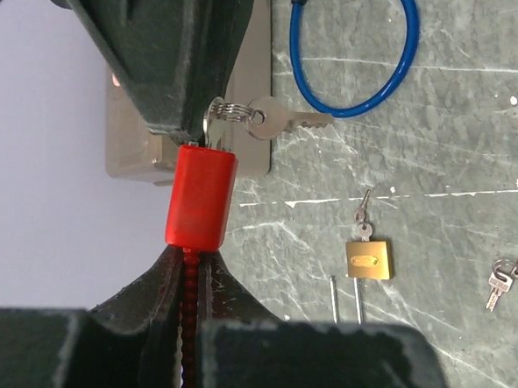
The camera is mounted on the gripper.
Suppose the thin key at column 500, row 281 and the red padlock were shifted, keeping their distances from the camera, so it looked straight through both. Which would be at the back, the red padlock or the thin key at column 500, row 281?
the thin key
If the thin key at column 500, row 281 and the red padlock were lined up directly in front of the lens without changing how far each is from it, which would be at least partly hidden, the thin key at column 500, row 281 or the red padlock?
the thin key
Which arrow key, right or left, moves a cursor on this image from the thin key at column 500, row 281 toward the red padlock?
left
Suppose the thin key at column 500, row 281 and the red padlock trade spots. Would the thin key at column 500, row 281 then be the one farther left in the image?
yes
